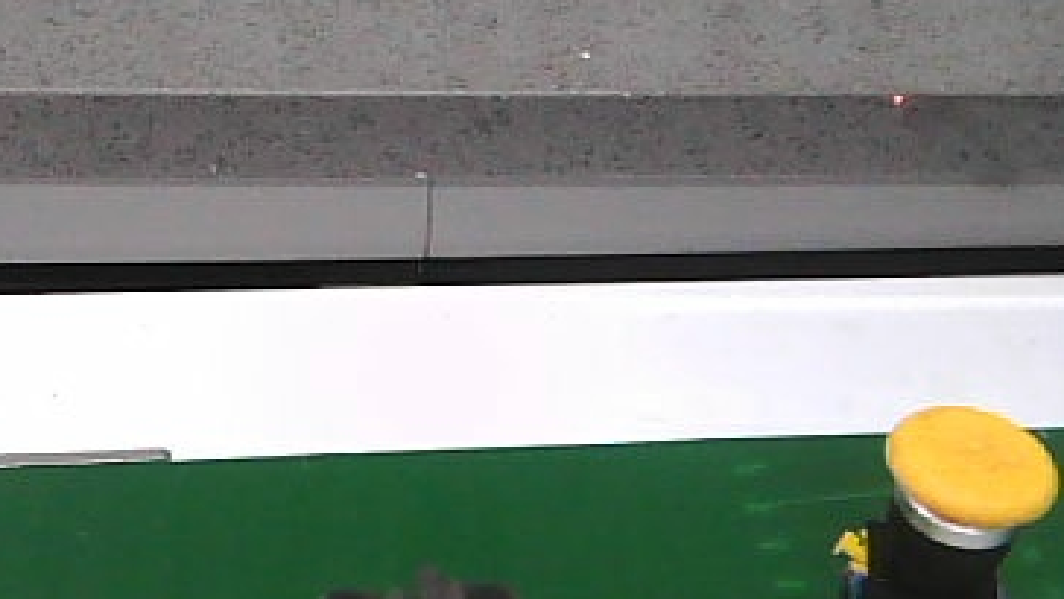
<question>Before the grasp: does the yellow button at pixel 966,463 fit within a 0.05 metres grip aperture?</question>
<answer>yes</answer>
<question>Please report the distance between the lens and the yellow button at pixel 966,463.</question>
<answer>~34.8 centimetres</answer>
